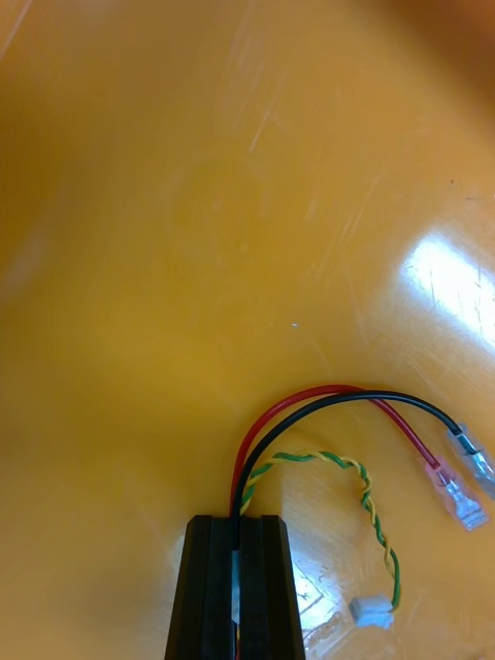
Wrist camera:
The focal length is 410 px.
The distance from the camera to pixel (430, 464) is 4 in.
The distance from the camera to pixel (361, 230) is 3 in.
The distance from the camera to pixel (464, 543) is 4 in.
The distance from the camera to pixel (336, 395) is 4 in.
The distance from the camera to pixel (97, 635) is 4 in.
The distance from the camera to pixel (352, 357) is 4 in.
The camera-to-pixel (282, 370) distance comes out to 4 in.
